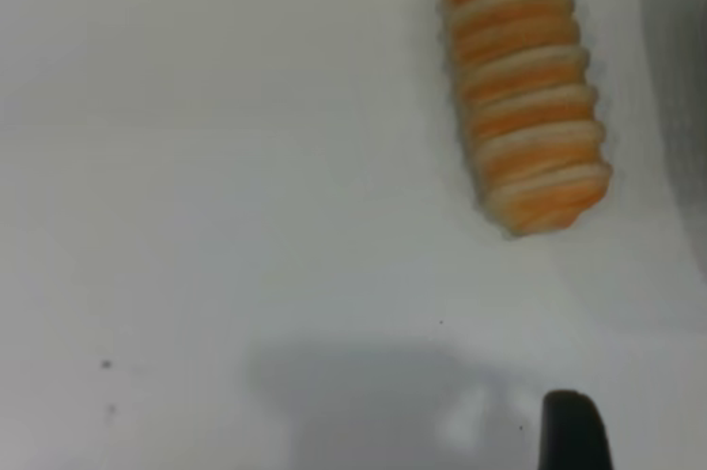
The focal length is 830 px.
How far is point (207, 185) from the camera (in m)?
0.40
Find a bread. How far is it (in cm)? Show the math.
Location: (524, 76)
Opposite edges: (452, 92), (587, 63)
Span in pixels = sqrt((587 - 452)^2 + (92 - 63)^2) = 138 px
Real span: about 6.5 cm
Depth = focal length * real span / span in pixels = 830 * 6.5 / 138 = 39.1 cm
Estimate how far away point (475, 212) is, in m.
0.41
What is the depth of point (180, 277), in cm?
39.2
